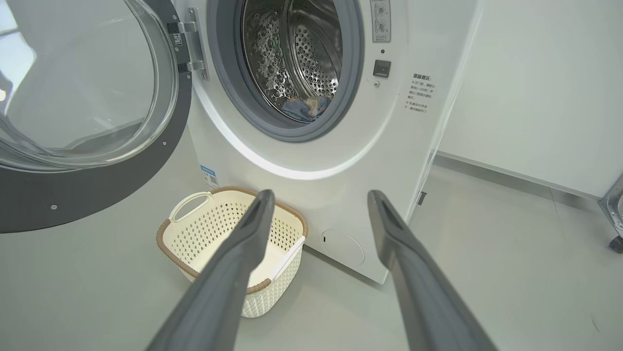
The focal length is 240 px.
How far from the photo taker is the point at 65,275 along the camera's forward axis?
527 millimetres

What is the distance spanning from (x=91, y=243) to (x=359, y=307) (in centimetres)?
69.6

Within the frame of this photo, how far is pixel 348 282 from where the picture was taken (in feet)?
1.794

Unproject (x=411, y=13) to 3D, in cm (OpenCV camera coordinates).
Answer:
(11.0, -17.8, 26.0)

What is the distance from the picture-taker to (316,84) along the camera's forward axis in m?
0.691

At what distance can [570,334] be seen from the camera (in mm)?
462

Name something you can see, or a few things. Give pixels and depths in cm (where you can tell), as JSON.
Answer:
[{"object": "metal castor leg", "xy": [613, 210]}, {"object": "plain white wall", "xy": [545, 87], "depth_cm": 67.6}, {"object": "pale skirting", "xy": [511, 175], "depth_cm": 85.2}]

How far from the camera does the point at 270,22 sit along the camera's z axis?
25.14 inches

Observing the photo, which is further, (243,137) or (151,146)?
(243,137)

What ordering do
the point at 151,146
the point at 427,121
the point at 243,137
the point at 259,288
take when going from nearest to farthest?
1. the point at 427,121
2. the point at 259,288
3. the point at 151,146
4. the point at 243,137

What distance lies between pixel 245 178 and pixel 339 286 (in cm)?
33.5

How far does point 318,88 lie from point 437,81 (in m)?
0.456

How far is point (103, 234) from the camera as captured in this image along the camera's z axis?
636mm

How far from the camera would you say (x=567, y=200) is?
82.2 cm

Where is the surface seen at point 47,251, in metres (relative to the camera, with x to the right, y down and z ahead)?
(-0.680, 0.199, 0.579)

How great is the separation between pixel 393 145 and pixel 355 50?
0.140m

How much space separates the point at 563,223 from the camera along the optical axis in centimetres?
73.3

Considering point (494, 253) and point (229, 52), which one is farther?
point (494, 253)
